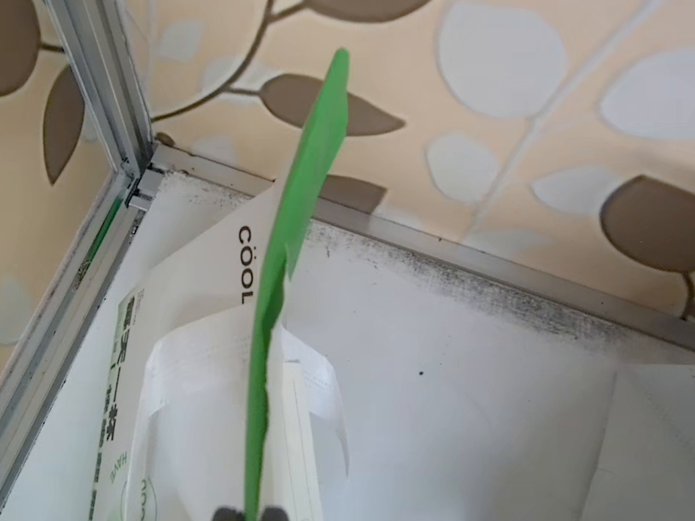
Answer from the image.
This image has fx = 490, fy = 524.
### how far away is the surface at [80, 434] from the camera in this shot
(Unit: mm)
331mm

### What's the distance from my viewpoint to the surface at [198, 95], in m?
0.387m

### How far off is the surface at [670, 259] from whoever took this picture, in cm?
42.2cm

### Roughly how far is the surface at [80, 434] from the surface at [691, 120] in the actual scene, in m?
0.429m

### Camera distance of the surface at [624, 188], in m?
0.370m

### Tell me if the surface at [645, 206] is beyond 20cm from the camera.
yes

